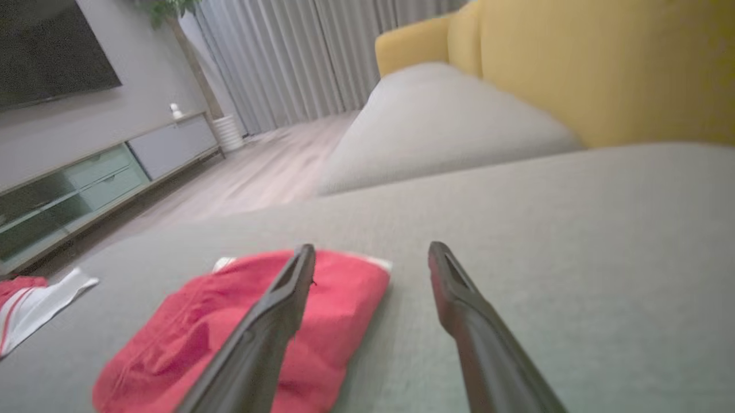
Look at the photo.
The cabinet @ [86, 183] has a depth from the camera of 168.9 cm.
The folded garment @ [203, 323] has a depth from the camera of 16.7 cm.
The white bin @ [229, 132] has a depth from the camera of 308.8 cm.
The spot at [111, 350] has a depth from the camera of 25.6 cm.
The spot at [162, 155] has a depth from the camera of 221.1 cm.
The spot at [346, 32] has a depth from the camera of 314.0 cm.
